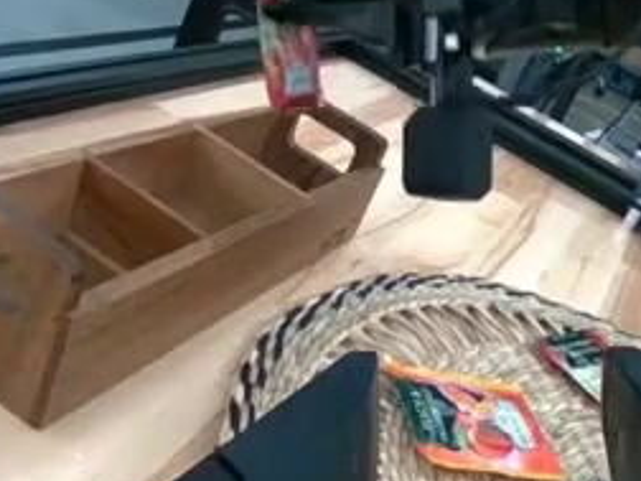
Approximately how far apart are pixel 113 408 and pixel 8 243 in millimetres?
75

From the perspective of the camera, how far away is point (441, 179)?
0.352m

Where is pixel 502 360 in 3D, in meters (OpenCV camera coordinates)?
(0.096, 0.063, 0.426)

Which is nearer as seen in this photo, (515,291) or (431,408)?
(431,408)

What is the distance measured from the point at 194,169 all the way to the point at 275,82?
0.059 metres

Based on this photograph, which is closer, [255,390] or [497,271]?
[255,390]

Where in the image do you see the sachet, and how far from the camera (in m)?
(286, 57), 0.412 m

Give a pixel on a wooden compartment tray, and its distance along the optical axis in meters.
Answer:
(115, 240), 0.366 meters

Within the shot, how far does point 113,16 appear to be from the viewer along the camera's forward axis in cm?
319.0

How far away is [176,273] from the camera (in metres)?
0.322

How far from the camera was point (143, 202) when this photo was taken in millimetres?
355

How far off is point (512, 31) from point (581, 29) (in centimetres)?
3.1

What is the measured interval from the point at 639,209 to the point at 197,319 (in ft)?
1.568

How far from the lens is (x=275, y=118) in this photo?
48.2 centimetres

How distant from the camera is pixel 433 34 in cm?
35.6

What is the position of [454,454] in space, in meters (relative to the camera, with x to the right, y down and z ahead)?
(0.056, 0.089, 0.338)

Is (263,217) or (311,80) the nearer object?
(263,217)

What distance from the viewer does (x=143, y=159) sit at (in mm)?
394

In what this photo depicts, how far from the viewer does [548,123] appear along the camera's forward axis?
80.9 cm
